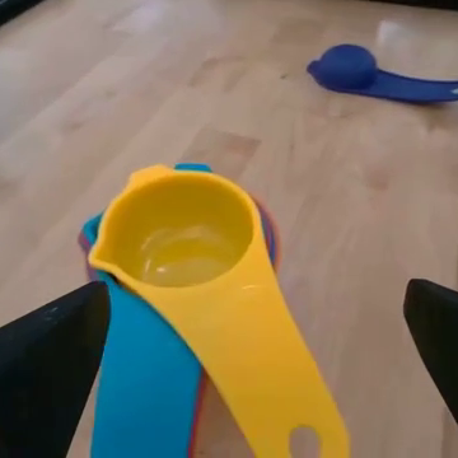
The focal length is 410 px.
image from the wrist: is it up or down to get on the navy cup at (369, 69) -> Up.
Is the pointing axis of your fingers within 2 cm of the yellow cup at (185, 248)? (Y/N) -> N.
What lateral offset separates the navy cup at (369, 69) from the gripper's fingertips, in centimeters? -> 11.1 cm right.
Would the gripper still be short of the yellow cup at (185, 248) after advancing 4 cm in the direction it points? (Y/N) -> Y.
